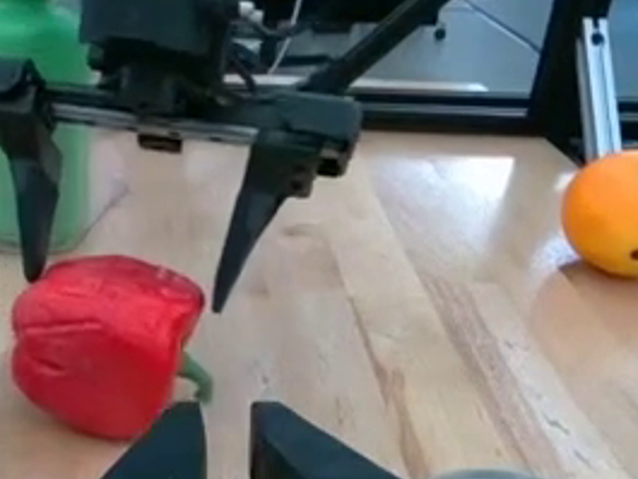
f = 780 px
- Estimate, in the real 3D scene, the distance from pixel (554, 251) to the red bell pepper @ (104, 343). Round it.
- 35 cm.
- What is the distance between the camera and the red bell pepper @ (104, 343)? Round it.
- 31 cm.
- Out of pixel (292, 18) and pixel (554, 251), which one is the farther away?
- Pixel (292, 18).
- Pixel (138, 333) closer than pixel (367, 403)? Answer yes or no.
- Yes.
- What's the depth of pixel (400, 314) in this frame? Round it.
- 47 cm.
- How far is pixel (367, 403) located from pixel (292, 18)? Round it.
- 81 cm.
